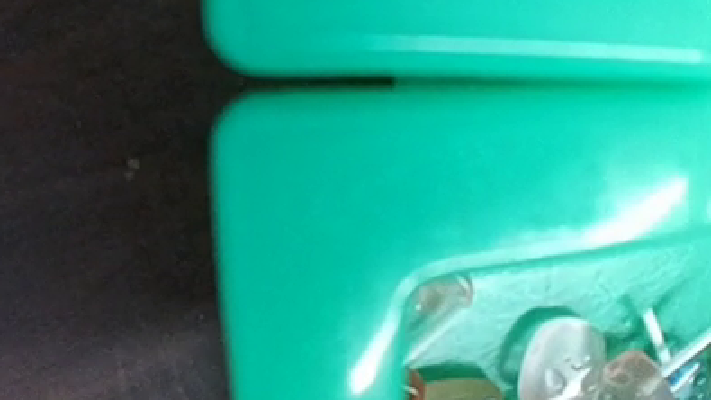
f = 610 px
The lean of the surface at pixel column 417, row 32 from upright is 89°.
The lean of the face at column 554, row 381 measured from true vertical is 75°.
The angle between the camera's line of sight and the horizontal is 70°.
